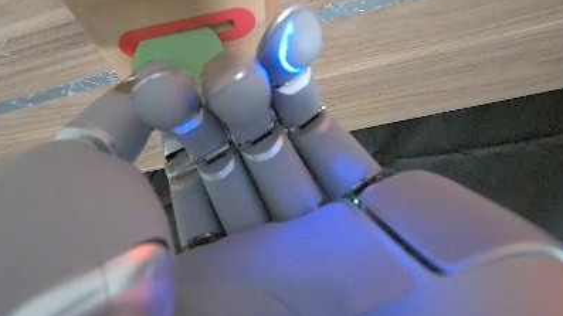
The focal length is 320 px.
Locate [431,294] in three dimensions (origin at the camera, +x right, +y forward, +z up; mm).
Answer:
(26, 65, -22)

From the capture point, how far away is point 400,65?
38.6 centimetres

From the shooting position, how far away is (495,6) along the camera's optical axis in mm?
336

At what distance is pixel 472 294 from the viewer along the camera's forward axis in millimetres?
64

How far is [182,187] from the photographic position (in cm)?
10.9

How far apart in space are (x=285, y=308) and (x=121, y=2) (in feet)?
0.38

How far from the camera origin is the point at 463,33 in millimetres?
360

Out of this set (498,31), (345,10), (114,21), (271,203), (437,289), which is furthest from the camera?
(498,31)

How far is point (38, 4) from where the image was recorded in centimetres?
18.8

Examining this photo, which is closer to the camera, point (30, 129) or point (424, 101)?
point (30, 129)

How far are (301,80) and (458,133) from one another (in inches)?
20.34

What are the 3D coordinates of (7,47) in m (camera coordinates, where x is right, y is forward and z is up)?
(-0.216, 0.207, 0.081)

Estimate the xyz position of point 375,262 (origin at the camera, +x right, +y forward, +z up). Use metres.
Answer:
(0.018, 0.072, -0.020)

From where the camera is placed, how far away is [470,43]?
0.38 metres

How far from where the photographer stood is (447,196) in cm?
8.1

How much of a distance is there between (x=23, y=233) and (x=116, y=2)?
0.333 feet

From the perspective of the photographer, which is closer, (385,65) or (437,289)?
(437,289)

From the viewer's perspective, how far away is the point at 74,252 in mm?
42

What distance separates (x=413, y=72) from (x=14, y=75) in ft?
1.37

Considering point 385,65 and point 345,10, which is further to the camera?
point 385,65

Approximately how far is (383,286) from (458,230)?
1.9 cm

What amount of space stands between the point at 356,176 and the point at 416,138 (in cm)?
48.1

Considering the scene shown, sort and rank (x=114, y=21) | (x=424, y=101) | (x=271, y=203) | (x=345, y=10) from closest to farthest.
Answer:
(x=271, y=203)
(x=114, y=21)
(x=345, y=10)
(x=424, y=101)
